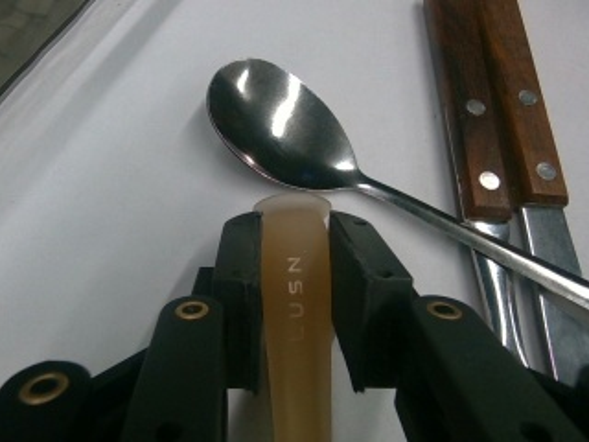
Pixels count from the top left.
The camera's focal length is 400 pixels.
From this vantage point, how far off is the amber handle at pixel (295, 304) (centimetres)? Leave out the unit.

8.0

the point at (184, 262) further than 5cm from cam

yes

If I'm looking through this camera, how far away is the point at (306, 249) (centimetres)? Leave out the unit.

8.6

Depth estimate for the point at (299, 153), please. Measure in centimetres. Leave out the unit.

11.8

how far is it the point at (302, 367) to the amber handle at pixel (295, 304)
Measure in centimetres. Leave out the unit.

1.2

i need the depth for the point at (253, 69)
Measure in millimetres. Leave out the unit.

120

